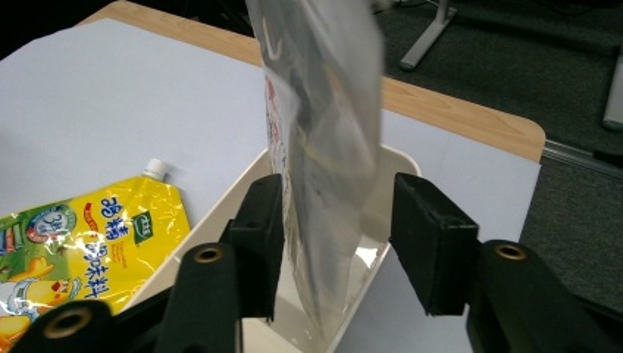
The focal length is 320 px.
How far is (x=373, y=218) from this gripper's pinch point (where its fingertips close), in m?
0.186

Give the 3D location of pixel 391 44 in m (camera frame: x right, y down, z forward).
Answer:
(0.393, -0.641, 1.552)

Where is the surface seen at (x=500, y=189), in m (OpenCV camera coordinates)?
(0.185, 0.012, 0.311)

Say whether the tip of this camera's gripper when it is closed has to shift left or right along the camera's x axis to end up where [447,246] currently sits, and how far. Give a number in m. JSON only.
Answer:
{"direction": "right", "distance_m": 0.021}

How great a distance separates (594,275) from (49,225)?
4.004ft

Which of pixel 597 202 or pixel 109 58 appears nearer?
pixel 109 58

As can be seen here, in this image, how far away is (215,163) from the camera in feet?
1.190

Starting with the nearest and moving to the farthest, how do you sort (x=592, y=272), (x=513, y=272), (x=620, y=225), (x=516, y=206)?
(x=513, y=272)
(x=516, y=206)
(x=592, y=272)
(x=620, y=225)

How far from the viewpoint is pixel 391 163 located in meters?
0.246

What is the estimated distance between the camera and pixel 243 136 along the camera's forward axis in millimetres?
383

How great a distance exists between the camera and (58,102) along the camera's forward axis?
1.474 ft

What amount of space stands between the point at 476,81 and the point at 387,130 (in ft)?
3.986

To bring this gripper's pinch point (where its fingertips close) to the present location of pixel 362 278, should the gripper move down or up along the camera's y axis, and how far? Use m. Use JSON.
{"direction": "down", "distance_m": 0.081}

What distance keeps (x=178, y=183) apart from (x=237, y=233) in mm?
309

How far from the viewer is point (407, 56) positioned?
1.438 metres

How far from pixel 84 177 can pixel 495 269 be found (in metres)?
0.429

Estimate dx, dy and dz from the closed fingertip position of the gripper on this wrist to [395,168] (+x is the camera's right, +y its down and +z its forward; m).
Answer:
(0.056, -0.013, 0.133)

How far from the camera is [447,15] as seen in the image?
1559 mm

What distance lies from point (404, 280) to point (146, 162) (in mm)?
309

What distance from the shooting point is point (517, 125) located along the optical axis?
0.377 m

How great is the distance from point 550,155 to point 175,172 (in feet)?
4.125

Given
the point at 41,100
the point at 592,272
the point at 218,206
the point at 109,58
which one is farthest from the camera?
the point at 592,272

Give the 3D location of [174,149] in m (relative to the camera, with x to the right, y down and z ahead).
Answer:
(-0.163, -0.032, 0.381)

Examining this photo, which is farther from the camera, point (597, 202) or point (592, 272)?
point (597, 202)

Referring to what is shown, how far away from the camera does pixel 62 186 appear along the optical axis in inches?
14.33

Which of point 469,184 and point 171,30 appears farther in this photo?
point 171,30

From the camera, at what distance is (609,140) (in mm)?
1132
